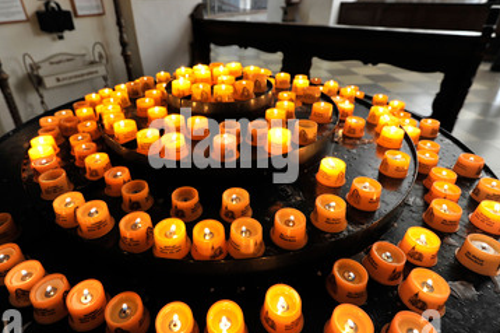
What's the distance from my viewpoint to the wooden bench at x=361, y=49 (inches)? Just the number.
64
